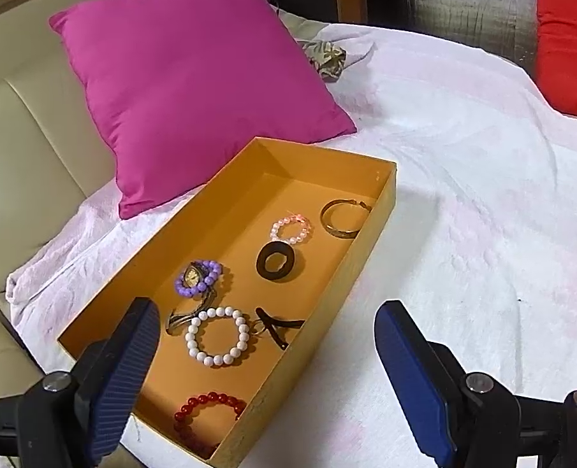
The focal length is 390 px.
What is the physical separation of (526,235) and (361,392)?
26.4 cm

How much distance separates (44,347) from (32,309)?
0.216 feet

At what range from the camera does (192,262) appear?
0.396 m

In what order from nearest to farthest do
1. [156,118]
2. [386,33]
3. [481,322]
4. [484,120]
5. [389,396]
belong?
[389,396] < [481,322] < [156,118] < [484,120] < [386,33]

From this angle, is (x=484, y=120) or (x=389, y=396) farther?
(x=484, y=120)

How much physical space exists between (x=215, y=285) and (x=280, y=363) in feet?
0.468

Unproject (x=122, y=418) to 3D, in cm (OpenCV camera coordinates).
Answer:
(-3.9, 4.6, 8.2)

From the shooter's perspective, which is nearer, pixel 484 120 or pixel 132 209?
pixel 132 209

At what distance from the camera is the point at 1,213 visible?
433mm

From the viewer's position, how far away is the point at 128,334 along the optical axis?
94mm

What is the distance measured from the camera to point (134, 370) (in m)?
0.093

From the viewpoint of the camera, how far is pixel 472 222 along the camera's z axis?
41.7 cm

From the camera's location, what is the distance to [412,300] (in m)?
0.354

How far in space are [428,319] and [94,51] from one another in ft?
1.712

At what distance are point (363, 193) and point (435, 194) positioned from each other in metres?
0.094

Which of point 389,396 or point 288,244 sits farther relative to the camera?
point 288,244

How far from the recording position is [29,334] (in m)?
0.407

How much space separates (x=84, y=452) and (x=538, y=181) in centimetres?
56.3

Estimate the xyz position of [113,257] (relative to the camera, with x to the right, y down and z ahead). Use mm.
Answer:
(-212, 32, 443)

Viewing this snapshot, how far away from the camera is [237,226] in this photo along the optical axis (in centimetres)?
44.8

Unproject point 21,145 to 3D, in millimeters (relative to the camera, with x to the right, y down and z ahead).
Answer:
(-374, -117, 445)

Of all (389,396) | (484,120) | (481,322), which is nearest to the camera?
(389,396)

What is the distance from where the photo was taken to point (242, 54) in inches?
19.88
